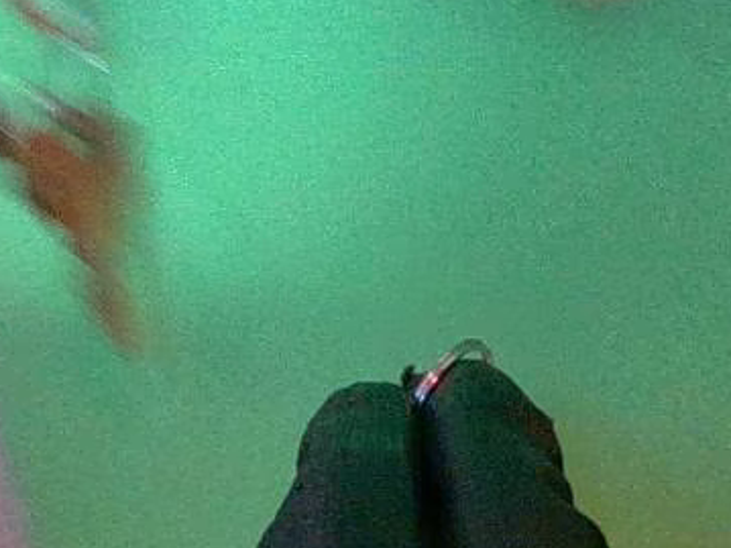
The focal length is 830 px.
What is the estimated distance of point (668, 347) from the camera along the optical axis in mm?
108

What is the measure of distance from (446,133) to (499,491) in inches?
2.40

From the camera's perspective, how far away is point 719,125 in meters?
0.10

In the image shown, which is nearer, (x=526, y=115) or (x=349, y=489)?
(x=349, y=489)

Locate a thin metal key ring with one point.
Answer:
(448, 359)

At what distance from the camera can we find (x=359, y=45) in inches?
4.85

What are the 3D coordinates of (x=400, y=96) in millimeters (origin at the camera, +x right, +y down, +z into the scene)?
(5, -26, 121)

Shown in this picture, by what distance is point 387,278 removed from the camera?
0.13m

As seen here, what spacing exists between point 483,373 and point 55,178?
0.12 metres

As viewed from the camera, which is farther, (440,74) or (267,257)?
(267,257)

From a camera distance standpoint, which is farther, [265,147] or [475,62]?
[265,147]

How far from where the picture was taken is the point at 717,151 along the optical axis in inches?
3.86

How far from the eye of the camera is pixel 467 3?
11.1cm

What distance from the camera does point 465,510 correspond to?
0.07m

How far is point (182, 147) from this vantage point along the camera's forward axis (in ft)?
0.51

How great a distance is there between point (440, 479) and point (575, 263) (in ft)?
0.15

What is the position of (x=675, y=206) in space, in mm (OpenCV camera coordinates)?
(38, -8, 103)

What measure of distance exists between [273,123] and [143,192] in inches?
1.61
